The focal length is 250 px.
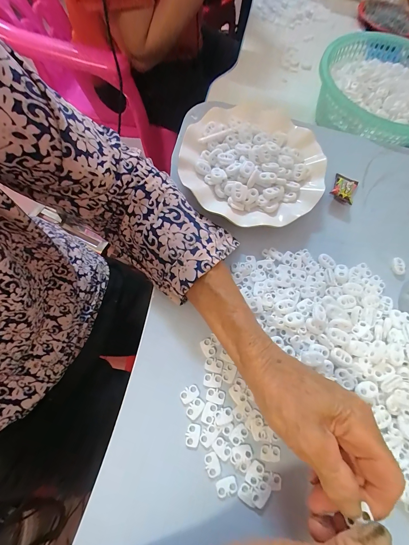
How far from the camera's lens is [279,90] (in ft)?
1.90

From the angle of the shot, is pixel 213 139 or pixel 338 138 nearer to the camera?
pixel 213 139

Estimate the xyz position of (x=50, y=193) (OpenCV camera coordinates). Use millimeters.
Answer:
(-140, -71, 230)

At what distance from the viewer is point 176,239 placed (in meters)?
0.24

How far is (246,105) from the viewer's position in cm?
49.0

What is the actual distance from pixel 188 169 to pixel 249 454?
1.016ft

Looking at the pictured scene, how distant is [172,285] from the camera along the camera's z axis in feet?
0.80

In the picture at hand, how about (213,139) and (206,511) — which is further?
(213,139)

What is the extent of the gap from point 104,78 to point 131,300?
544 mm

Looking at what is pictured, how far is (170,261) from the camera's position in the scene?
241 mm

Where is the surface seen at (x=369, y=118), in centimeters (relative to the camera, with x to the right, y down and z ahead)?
(25.8, -24.1, 39.7)

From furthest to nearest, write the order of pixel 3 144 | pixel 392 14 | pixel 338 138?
pixel 392 14
pixel 338 138
pixel 3 144

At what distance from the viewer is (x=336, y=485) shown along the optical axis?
0.529 ft

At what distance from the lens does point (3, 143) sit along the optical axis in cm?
16.6

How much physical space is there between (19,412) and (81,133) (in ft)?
1.01

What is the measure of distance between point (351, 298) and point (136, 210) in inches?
9.88

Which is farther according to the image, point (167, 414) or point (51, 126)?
point (167, 414)

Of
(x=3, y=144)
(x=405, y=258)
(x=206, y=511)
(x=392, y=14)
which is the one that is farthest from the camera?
(x=392, y=14)

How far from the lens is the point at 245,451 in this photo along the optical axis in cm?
23.0

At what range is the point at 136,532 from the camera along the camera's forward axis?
8.02 inches

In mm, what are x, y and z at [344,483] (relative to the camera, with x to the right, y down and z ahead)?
(89, 134, 160)

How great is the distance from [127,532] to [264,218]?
32.0 cm

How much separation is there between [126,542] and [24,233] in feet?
0.93
